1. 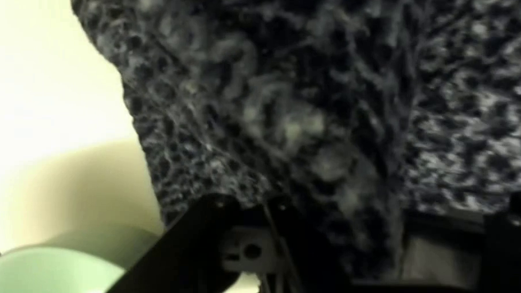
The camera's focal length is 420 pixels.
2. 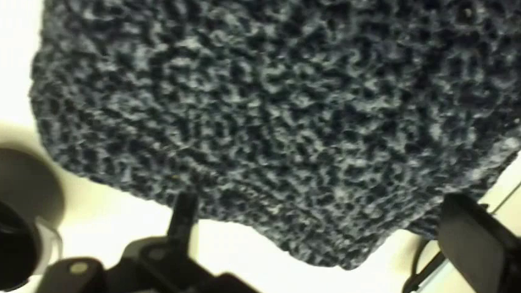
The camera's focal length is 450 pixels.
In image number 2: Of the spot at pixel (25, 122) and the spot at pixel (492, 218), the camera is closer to the spot at pixel (492, 218).
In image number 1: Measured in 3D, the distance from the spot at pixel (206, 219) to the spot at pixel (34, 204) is 12.4 in.
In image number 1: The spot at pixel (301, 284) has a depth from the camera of 3.5 in.
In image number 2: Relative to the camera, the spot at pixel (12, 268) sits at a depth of 15.6 in.
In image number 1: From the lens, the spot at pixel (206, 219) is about 4.5 in away.
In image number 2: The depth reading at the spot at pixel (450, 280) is 20.1 in.
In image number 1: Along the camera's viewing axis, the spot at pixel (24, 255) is 11.2 in out.
